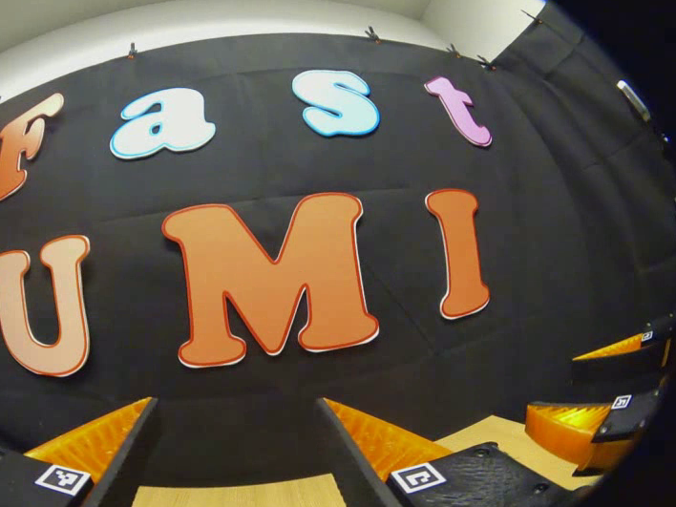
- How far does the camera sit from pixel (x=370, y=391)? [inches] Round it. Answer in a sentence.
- Along the camera's viewing axis, pixel (x=370, y=391) is 23 inches out.
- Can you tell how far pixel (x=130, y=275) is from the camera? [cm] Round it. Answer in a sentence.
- Looking through the camera, pixel (x=130, y=275) is about 46 centimeters away.
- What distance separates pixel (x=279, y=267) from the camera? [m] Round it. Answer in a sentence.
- Pixel (x=279, y=267) sits 0.55 meters from the camera.
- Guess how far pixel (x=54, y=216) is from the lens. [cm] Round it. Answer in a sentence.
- From the viewpoint of this photo, pixel (x=54, y=216) is 42 centimeters away.
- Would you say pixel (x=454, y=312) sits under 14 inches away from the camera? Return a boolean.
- False
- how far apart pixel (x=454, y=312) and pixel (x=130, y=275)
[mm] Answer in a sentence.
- Between pixel (x=454, y=312) and pixel (x=130, y=275), the distance is 690 millimeters.
